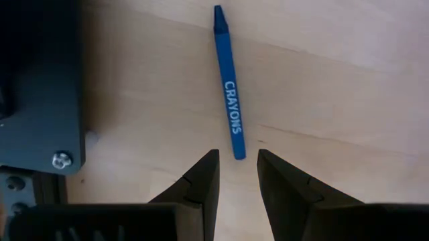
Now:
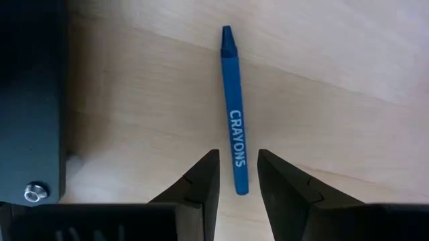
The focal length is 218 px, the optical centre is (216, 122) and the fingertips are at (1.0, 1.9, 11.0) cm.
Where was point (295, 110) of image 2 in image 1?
[285, 80]
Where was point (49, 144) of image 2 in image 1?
[70, 117]
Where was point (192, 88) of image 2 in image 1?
[191, 64]
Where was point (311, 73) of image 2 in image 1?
[296, 46]
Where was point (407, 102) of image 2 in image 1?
[389, 71]
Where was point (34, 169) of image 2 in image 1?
[57, 141]
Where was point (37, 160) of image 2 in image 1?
[61, 132]
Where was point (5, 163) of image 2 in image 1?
[34, 136]
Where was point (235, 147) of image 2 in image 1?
[231, 116]
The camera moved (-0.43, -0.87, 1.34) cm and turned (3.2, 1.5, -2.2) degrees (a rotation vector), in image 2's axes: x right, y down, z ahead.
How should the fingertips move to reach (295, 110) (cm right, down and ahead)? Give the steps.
Same point in image 1: (285, 80)
Lens distortion: small
With the camera's turn undone = (285, 80) rotated by (-3.2, -1.5, 2.2) degrees = (279, 95)
Shift in x = 279 - 295 = -16 px
Pixels from centre = 279 - 216 = 63 px
Depth = (focal length × move right - pixels from centre × move ahead) / shift = (218 × (-0.43) - 63 × 1.34) / (-16) = (-93.74 - 84.42) / (-16) = -178.16 / (-16) = 11.1 cm
Right of the camera = (x - centre x) × depth / focal length = (295 - 216) × 11.1 / 218 = 4.0 cm
Down from the camera = (y - centre y) × depth / focal length = (110 - 122) × 11.1 / 218 = -0.6 cm
From the fingertips = (right, down, depth) - fingertips = (4.0, -0.6, 11.1) - (1.0, 1.9, 11.0) = (3.0, -2.5, 0.1) cm
Between the fingers? no
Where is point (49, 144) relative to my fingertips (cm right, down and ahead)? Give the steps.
Same point in image 1: (70, 117)
Lens distortion: small
With the camera's turn undone = (70, 117) rotated by (-3.2, -1.5, 2.2) degrees = (62, 123)
Shift in y = 123 - 144 = -21 px
Pixels from centre = 123 - 122 = 1 px
Depth = (focal length × move down - pixels from centre × move ahead) / shift = (218 × (-0.87) - 1 × 1.34) / (-21) = (-189.66 - 1.34) / (-21) = -191 / (-21) = 9.1 cm
Right of the camera = (x - centre x) × depth / focal length = (49 - 216) × 9.1 / 218 = -7.0 cm
Down from the camera = (y - centre y) × depth / focal length = (144 - 122) × 9.1 / 218 = 0.9 cm
From the fingertips = (right, down, depth) - fingertips = (-7.0, 0.9, 9.1) - (1.0, 1.9, 11.0) = (-8.0, -1.0, -1.9) cm
Between the fingers? no
